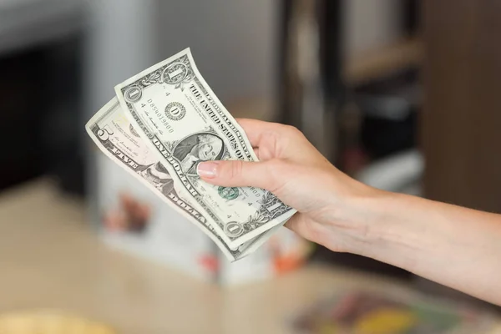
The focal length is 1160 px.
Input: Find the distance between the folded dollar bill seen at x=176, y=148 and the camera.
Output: 34.6 inches
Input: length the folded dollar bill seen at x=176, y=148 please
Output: 6.3 inches
